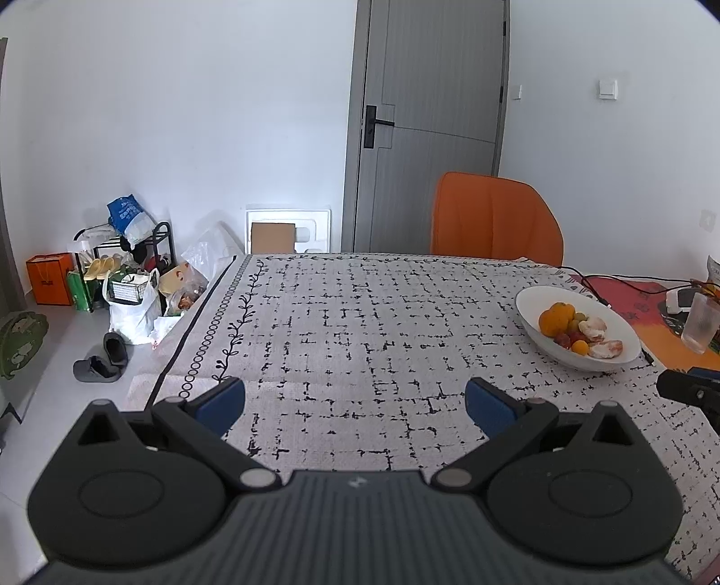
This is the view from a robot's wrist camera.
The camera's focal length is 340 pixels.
Question: closest to cam between the surface at (87, 294) and the surface at (619, 158)?
[A] the surface at (87, 294) [B] the surface at (619, 158)
Answer: [B]

Question: Please compare the surface at (231, 64) and the surface at (589, 294) and say which is nearer to the camera.
[A] the surface at (589, 294) [B] the surface at (231, 64)
Answer: [A]

Question: The surface at (341, 112) vs the surface at (546, 100), which is nearer the lens?
[A] the surface at (341, 112) [B] the surface at (546, 100)
Answer: [B]

Question: Is the surface at (190, 187) out past 93 centimeters from the camera?
[A] Yes [B] No
Answer: [A]

